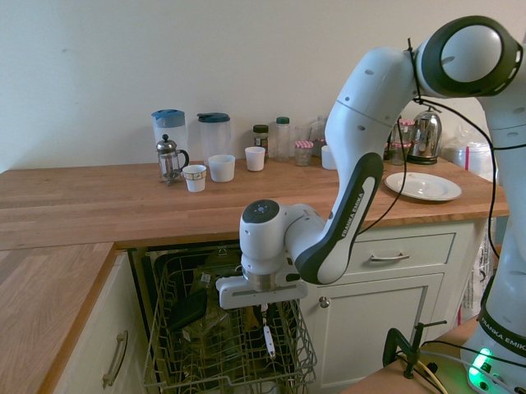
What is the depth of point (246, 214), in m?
0.621
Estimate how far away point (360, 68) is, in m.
0.532
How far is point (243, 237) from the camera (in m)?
0.627
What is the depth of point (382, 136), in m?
0.554
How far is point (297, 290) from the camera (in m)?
0.731
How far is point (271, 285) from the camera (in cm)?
67.6
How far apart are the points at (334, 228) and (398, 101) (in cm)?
22.9
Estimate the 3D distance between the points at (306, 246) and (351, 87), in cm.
28.3
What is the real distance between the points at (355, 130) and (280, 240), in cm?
24.1
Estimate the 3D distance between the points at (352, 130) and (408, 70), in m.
0.123
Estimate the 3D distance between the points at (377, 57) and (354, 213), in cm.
25.0
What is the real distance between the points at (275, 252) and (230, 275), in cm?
12.8
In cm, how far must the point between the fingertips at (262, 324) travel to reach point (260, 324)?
2.1
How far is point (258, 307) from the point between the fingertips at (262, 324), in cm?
8.2
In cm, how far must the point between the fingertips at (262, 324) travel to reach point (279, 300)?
11.4
